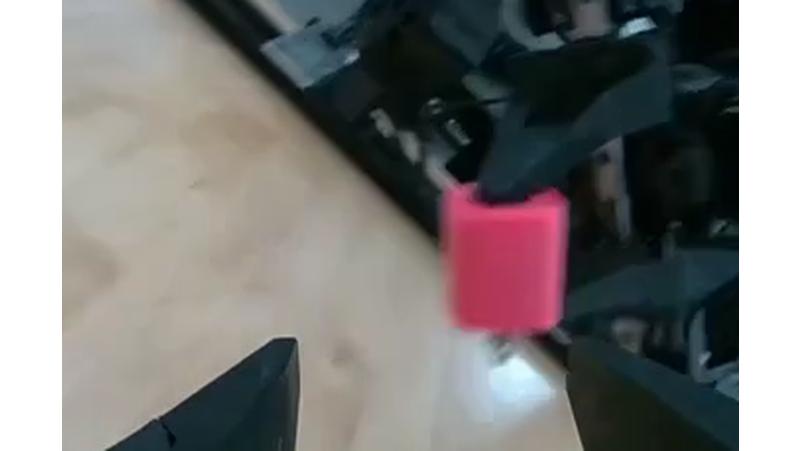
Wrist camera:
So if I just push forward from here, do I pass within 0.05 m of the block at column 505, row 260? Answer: yes
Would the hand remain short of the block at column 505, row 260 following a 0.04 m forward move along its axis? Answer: yes
